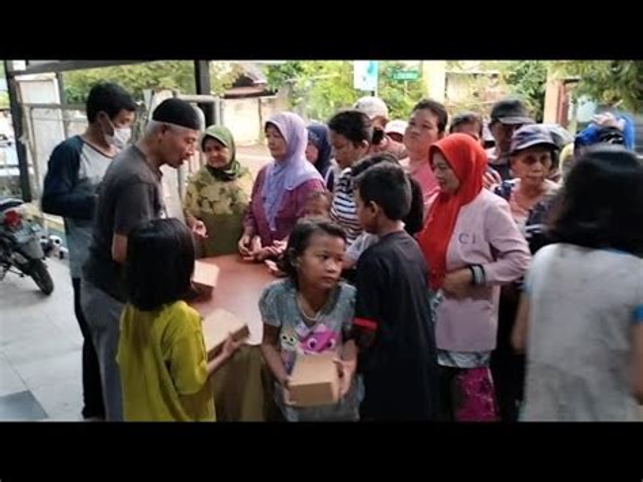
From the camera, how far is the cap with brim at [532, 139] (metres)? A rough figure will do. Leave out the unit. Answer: 4.0
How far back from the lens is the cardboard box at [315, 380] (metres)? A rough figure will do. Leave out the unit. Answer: 3.2
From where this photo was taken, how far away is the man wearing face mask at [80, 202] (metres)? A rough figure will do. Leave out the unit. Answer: 4.2
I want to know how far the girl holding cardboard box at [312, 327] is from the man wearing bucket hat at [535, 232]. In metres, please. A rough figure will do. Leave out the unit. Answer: 1.1
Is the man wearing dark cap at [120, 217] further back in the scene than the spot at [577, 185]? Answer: yes
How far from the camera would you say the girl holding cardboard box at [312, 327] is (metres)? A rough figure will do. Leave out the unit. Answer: 3.5
